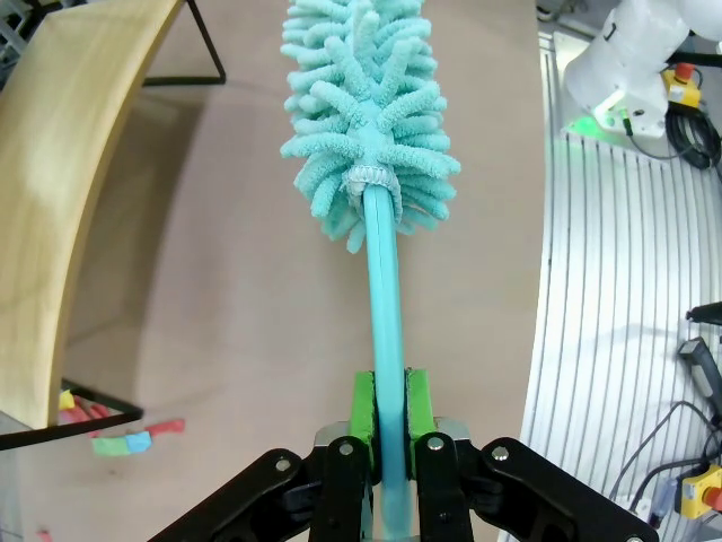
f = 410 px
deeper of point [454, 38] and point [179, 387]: point [454, 38]
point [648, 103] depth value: 0.542 m
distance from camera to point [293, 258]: 0.414 m
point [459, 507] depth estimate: 0.080 m
